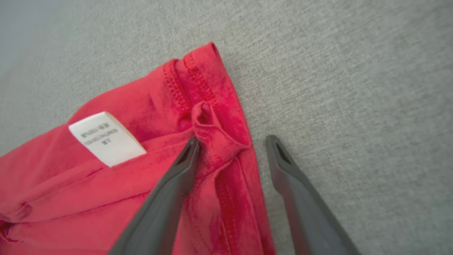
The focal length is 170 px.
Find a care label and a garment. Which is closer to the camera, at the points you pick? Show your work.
Care label: at (99, 132), depth ≈ 9.3 cm
Garment: at (71, 199), depth ≈ 12.6 cm
Compare the depths: 9.3 < 12.6
Closer: care label
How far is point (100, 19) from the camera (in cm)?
17.9
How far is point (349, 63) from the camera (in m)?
0.082
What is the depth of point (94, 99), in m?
0.115
